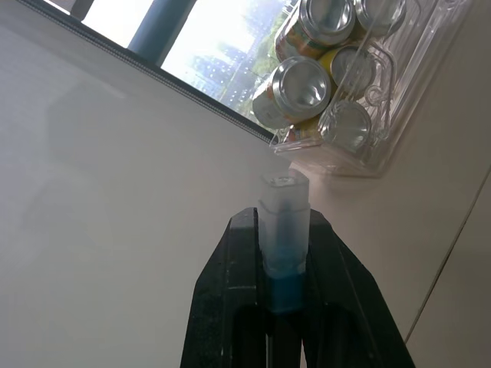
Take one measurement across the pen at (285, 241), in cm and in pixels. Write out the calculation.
Physical size ≈ 1.1 cm
Edge pixels: (258, 241), (308, 241)
Size in the image = 308 - 258 = 50 px
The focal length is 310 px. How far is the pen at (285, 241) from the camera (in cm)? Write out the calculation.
Distance from the camera = focal length × physical size / size in the image = 310 × 1.1 / 50 = 6.8 cm
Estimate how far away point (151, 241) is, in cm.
59.5
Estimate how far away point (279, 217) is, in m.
0.07
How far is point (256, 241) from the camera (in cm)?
7.2
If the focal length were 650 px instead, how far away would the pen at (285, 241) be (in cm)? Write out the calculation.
Distance from the camera = focal length × physical size / size in the image = 650 × 1.1 / 50 = 14.3 cm
